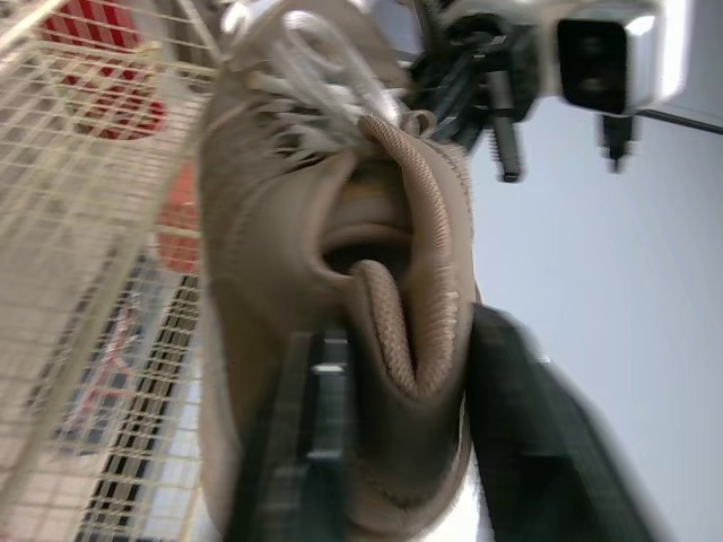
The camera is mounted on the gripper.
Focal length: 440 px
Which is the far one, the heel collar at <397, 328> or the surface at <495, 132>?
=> surface at <495, 132>
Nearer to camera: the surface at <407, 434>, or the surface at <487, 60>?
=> surface at <407, 434>
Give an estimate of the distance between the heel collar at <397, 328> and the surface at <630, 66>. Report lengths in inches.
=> 6.6
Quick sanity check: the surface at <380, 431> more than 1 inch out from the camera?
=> yes
